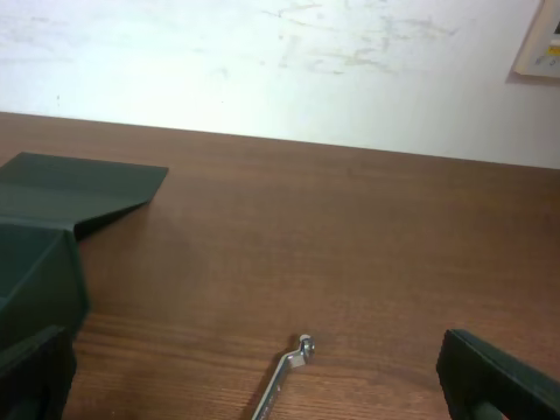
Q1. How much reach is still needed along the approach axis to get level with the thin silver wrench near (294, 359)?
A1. 13.5 centimetres

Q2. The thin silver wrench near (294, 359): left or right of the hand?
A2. right

